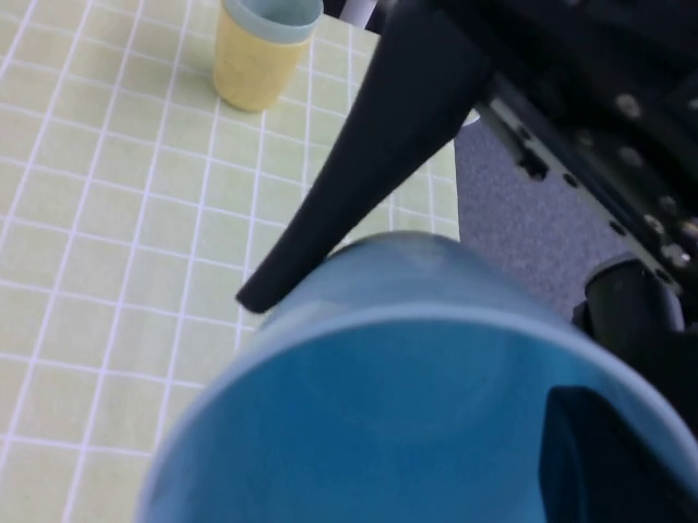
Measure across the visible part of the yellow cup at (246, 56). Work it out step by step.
Actual span ≈ 8.2 cm
Endpoints: (214, 56), (307, 56)
Span in pixels = 307 - 214 = 93 px
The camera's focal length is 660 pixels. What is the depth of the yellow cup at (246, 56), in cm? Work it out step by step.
Distance from the camera = focal length × actual span / span in pixels = 660 × 8.2 / 93 = 58.2 cm
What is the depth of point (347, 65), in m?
0.72
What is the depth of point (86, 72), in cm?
57.8
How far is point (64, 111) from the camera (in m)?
0.55
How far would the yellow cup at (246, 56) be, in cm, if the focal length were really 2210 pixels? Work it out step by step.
Distance from the camera = focal length × actual span / span in pixels = 2210 × 8.2 / 93 = 194.9 cm
